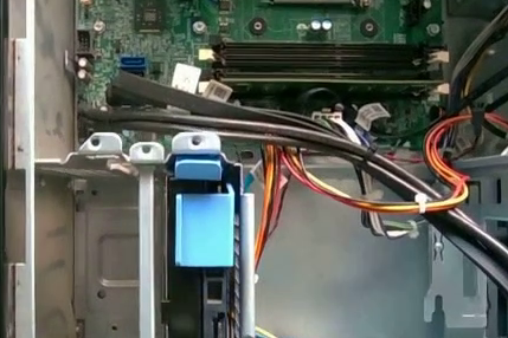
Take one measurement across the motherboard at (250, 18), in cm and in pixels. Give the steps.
Physical size ≈ 24.4 cm
Opposite edges: (77, 18), (442, 18)
Apparent size = 442 − 77 = 365 px
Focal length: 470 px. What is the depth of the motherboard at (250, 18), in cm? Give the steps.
Distance = focal length × physical size / apparent size = 470 × 24.4 / 365 = 31.4 cm
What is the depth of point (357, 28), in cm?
31.0
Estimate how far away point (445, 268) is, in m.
0.27
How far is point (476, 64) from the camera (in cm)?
30.3
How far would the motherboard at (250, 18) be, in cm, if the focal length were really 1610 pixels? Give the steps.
Distance = focal length × physical size / apparent size = 1610 × 24.4 / 365 = 107.6 cm
